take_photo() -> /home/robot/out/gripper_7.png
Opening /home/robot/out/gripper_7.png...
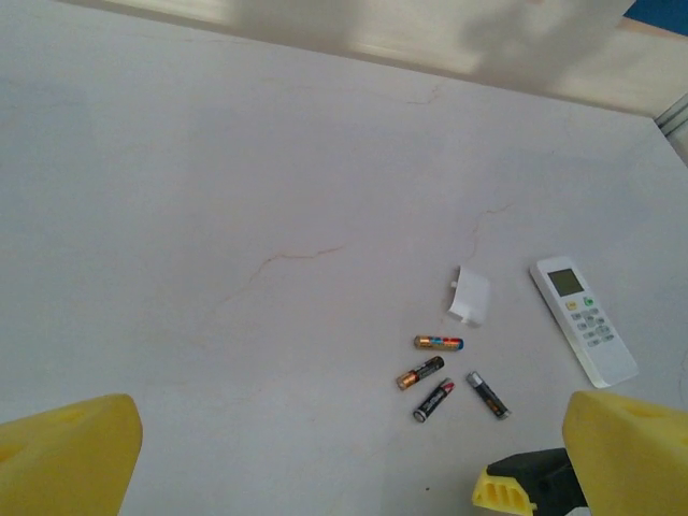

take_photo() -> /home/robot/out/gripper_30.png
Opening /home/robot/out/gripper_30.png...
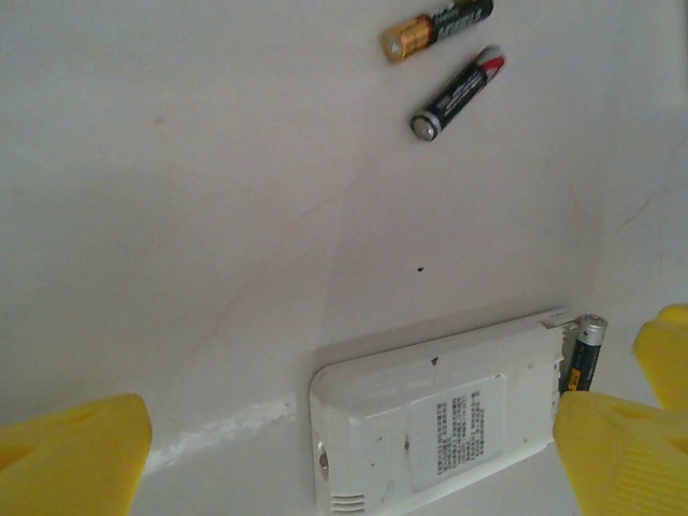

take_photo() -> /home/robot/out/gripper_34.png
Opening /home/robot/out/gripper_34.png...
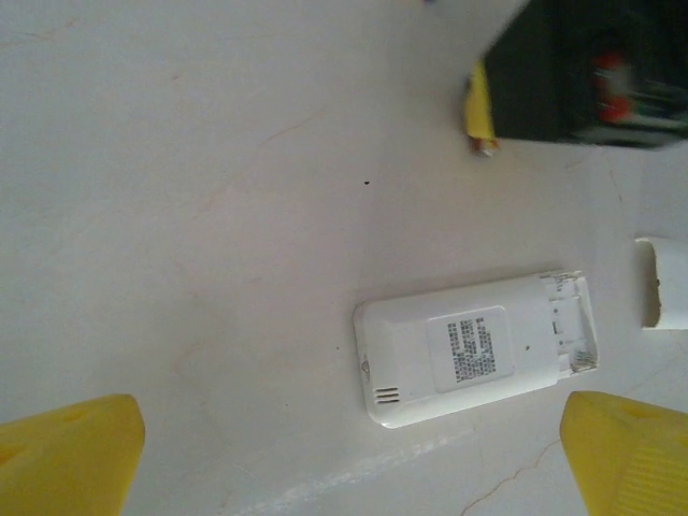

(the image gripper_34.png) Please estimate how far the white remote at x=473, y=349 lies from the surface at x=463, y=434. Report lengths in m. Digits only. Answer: 0.044
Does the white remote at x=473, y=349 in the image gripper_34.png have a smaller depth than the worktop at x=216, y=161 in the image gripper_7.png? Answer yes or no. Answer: Yes.
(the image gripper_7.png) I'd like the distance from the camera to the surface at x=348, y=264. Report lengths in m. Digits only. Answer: 0.367
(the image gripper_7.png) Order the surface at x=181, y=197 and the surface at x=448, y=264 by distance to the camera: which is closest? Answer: surface at x=181, y=197
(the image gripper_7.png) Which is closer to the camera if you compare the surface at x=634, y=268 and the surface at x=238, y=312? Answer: surface at x=238, y=312
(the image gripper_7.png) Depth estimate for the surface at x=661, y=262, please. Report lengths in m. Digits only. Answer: 0.520
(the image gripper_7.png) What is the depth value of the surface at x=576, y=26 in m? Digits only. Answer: 0.562
